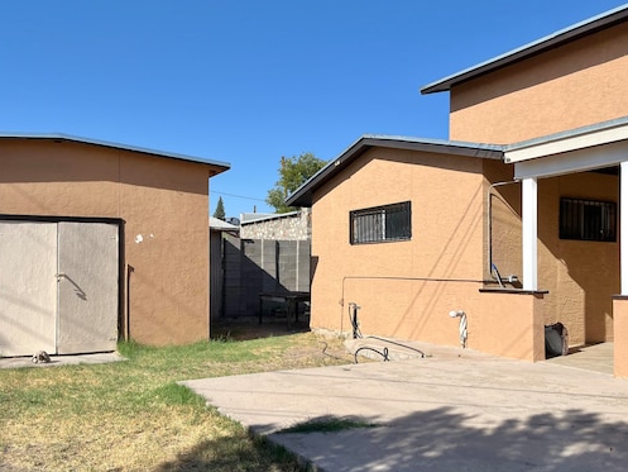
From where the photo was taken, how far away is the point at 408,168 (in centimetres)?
1058

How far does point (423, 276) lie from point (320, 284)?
3.70 metres

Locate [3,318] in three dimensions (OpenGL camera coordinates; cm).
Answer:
(-492, -130, -920)

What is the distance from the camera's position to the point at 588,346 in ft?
32.4

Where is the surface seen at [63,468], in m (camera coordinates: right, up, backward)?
(-1.85, -1.72, -4.27)

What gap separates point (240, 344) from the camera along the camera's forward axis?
1079 centimetres

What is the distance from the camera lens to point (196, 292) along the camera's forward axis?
10.8m

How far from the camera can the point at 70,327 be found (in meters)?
9.54

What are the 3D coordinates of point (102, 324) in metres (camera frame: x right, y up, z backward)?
(-3.56, -1.49, -9.82)

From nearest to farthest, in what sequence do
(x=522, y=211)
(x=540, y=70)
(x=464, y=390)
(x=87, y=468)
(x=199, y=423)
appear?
(x=87, y=468), (x=199, y=423), (x=464, y=390), (x=522, y=211), (x=540, y=70)

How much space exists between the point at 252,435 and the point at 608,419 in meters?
3.08

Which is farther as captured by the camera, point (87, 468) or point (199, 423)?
point (199, 423)

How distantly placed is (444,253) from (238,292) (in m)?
8.27

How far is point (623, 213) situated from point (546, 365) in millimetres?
2259

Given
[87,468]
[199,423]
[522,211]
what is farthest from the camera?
[522,211]

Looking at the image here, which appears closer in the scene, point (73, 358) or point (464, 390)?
point (464, 390)

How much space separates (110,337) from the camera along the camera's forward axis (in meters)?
9.86

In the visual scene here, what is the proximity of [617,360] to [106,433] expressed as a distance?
18.9ft

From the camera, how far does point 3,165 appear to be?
9.34 meters

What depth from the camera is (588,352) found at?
9155 millimetres

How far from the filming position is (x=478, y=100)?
1302cm

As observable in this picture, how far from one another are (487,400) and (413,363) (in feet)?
7.50

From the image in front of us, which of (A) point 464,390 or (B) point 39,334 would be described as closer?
(A) point 464,390
